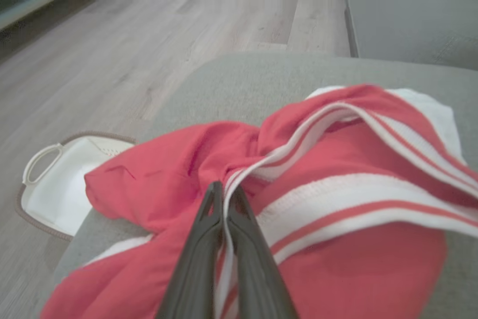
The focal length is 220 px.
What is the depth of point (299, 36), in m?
0.988
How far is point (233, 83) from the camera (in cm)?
23.2
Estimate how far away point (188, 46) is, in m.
1.015
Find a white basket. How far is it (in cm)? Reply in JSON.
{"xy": [56, 185], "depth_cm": 49.2}
